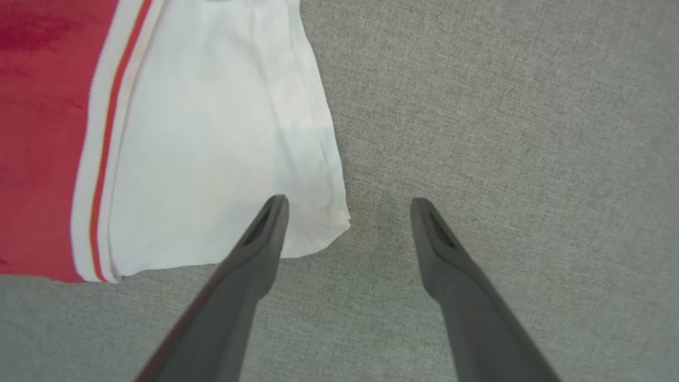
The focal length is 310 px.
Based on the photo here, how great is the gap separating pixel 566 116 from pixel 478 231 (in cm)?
7.3

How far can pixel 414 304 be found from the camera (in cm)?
16.4

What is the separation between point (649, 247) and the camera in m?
0.168

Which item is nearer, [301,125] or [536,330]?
[301,125]

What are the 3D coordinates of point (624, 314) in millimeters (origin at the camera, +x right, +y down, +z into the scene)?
(161, 70, 173)

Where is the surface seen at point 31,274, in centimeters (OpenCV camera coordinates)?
(-15.8, 4.3, 15.2)

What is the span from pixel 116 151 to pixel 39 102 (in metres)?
0.042

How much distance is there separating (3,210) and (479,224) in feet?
0.780

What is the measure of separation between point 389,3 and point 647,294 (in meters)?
0.213

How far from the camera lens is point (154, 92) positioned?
138mm

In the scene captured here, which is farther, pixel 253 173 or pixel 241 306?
pixel 253 173

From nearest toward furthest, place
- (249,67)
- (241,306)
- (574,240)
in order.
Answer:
(241,306)
(249,67)
(574,240)

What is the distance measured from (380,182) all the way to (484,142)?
0.055 metres

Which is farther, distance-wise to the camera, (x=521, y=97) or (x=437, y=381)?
(x=437, y=381)

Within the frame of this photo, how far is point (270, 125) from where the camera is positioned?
141 millimetres

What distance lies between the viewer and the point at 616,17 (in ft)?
0.485

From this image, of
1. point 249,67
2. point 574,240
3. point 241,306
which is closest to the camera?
point 241,306

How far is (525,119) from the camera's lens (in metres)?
0.151

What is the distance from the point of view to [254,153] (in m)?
0.145

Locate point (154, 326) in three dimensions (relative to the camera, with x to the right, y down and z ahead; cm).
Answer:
(-9.6, 7.1, 16.2)

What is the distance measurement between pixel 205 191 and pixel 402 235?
9.8 cm

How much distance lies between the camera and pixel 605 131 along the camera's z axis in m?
0.156

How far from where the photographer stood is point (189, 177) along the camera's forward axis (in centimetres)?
14.6
